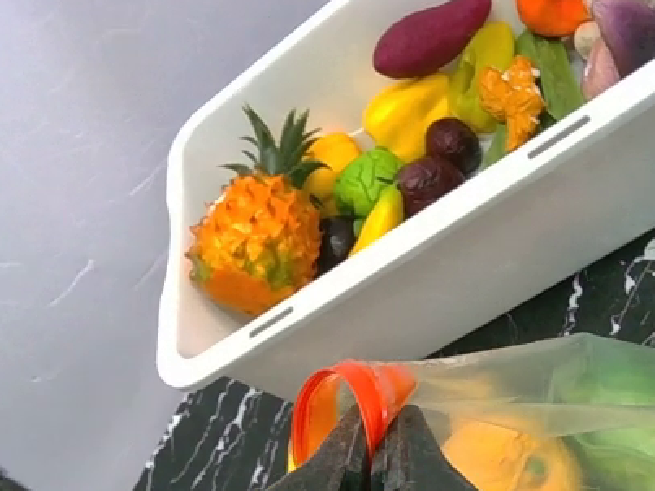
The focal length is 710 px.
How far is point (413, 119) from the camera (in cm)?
62.0
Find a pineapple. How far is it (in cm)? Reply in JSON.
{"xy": [254, 252], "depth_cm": 51.2}
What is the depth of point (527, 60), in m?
0.544
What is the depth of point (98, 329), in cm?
68.6
